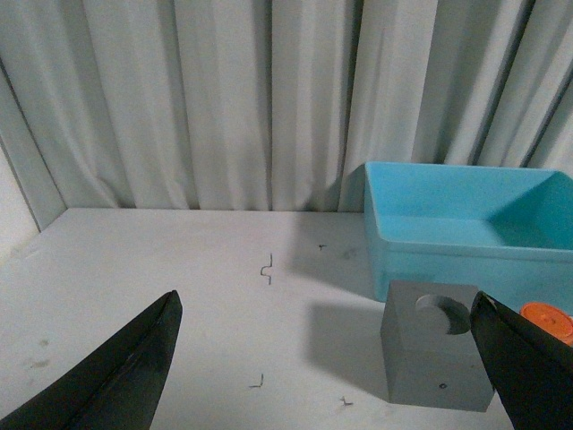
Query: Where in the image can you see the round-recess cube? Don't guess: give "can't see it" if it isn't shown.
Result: x=436, y=357
